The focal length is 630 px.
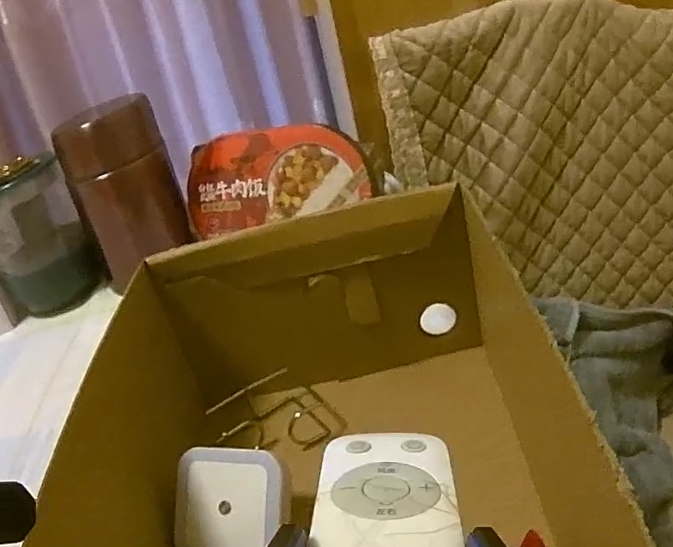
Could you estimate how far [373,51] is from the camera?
62.7 centimetres

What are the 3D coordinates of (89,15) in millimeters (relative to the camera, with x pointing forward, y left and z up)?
(1353, 577, 622)

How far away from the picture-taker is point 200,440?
41.7 cm

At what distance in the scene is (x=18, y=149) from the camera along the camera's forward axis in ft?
4.794

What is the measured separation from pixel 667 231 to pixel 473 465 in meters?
0.481

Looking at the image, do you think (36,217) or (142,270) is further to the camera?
(36,217)

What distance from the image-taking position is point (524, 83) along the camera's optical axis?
63.3cm

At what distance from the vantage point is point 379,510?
143mm

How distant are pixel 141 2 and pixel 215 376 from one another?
1214 mm

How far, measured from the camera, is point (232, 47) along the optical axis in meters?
1.429

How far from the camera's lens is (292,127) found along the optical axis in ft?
1.949

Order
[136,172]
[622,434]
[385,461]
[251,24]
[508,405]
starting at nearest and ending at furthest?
[385,461] → [508,405] → [136,172] → [622,434] → [251,24]

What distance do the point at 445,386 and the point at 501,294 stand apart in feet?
0.382

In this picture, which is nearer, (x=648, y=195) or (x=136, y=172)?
(x=136, y=172)

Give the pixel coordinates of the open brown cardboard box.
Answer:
[526,343]

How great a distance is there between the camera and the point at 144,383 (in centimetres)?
35.9

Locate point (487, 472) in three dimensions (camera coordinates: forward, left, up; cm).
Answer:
(35.0, -8.7, -11.3)

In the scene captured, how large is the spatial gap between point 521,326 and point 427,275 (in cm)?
13.2
